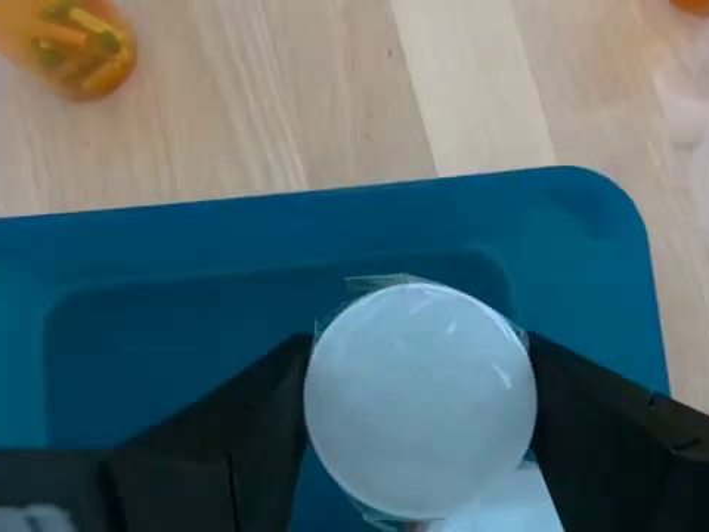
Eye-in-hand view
The camera is separated from the bottle located at (418, 399) by 3.5in.
From the lens, the spot at pixel (517, 197) is about 4.5in away.
Along the camera's viewing axis, the spot at pixel (133, 278) is 6.5in out.
